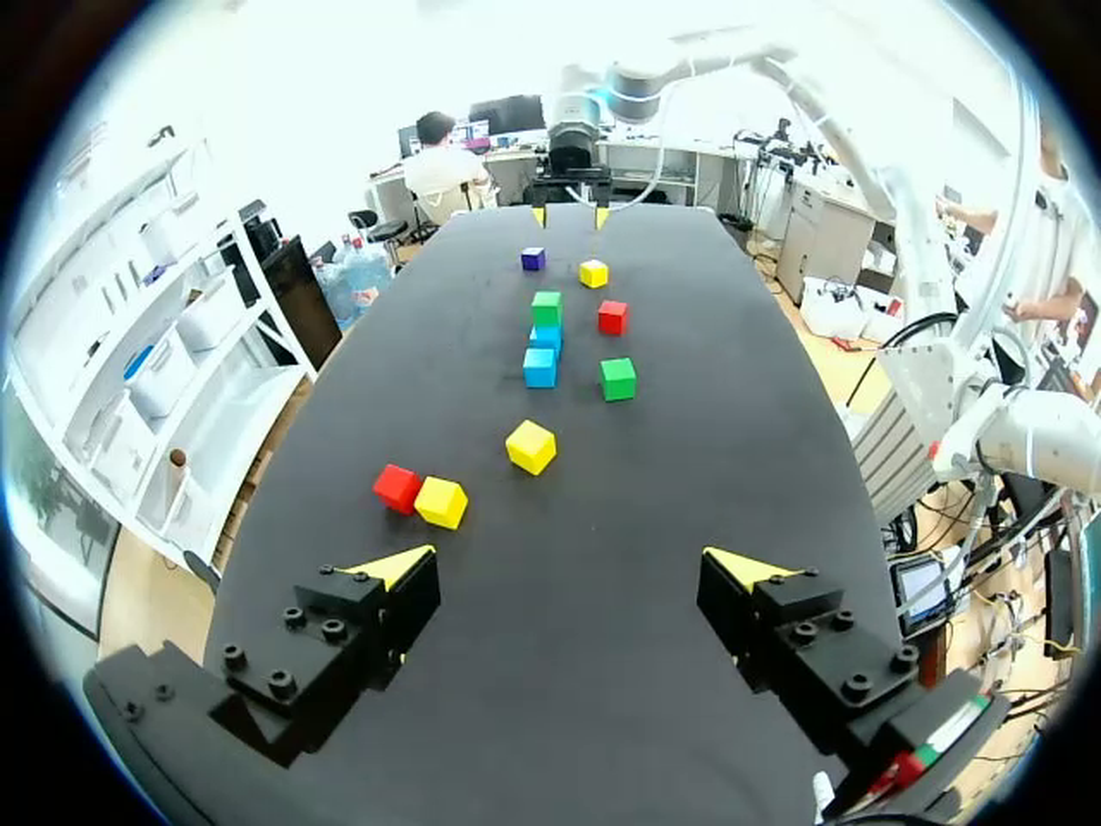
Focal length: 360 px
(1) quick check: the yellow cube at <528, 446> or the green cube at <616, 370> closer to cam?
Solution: yellow cube
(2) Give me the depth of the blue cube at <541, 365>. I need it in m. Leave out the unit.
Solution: 0.370
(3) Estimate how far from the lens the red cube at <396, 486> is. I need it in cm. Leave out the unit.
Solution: 28.4
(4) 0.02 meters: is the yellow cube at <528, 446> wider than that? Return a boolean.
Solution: True
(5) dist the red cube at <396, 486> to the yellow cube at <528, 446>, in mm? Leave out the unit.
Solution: 121
